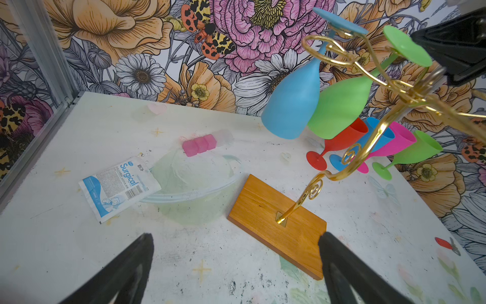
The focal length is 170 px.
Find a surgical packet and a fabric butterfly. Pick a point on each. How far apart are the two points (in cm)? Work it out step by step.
Surgical packet: pixel (123, 184), depth ≈ 34.4 cm
Fabric butterfly: pixel (218, 45), depth ≈ 47.0 cm
Difference across the image ≈ 37.4 cm
Depth difference = 47.0 - 34.4 = 12.6 cm
Distance = sqrt(difference across the image^2 + depth difference^2) = sqrt(37.4^2 + 12.6^2) = 39.5 cm
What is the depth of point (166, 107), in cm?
52.8
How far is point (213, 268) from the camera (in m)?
0.305
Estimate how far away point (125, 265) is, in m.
0.069
